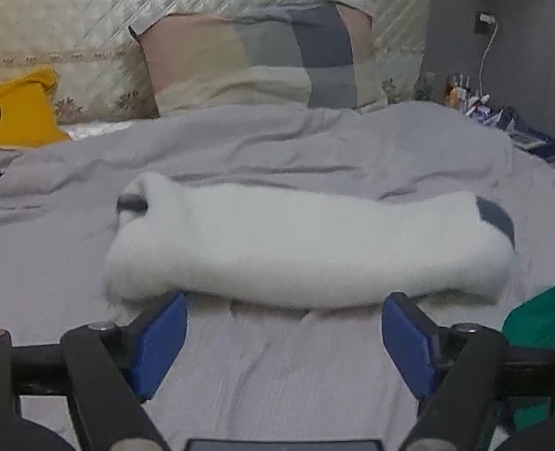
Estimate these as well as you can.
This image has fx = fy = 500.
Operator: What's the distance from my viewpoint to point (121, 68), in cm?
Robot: Maybe 118.7 cm.
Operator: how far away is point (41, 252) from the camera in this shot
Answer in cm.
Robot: Somewhere near 62.2 cm.
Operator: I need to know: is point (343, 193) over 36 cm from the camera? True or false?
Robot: True.
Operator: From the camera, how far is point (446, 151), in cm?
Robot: Somewhere near 107.5 cm.
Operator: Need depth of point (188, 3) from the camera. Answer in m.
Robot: It's 1.189 m away.
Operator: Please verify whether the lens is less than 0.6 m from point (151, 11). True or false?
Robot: False.
